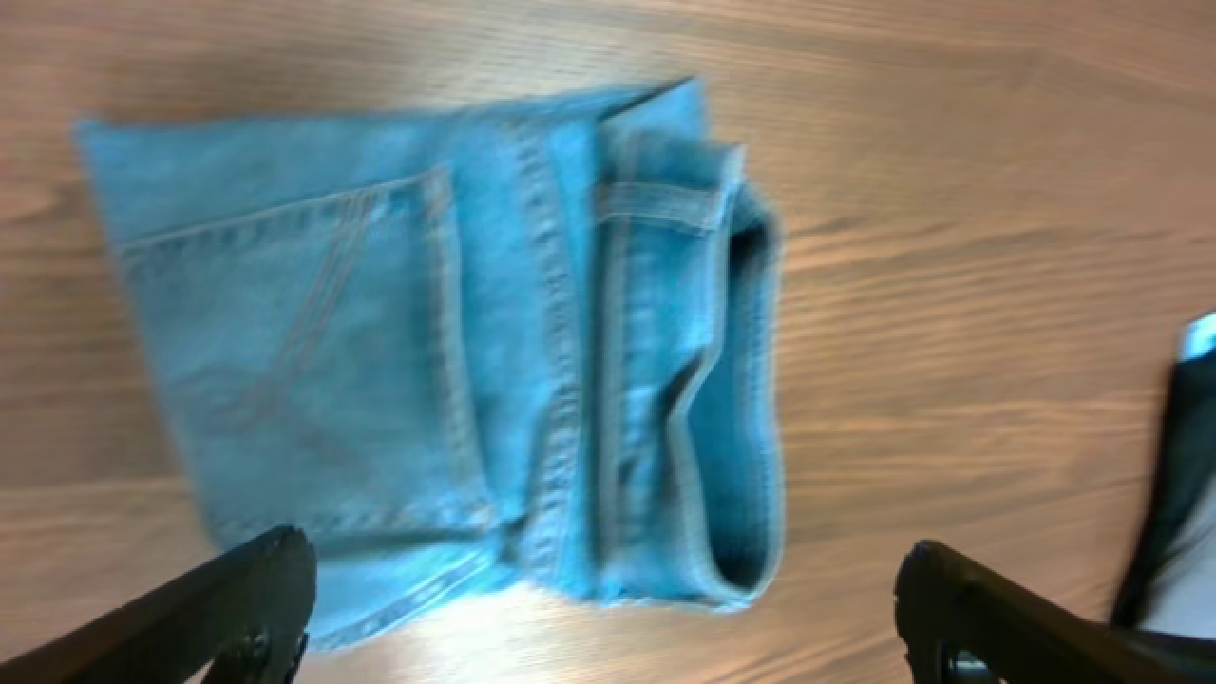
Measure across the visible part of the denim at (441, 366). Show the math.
Physical size ≈ 18.9 cm
Opposite edges: (423, 113), (458, 596)
Apparent size = √((458 − 423)² + (596 − 113)²) = 484 px
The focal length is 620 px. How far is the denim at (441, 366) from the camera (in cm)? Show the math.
Distance = focal length × physical size ÷ apparent size = 620 × 18.9 ÷ 484 = 24.2 cm
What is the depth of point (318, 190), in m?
0.214
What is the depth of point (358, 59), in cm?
25.6
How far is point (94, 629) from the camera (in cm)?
6.2
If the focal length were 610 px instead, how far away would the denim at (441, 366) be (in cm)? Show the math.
Distance = focal length × physical size ÷ apparent size = 610 × 18.9 ÷ 484 = 23.8 cm
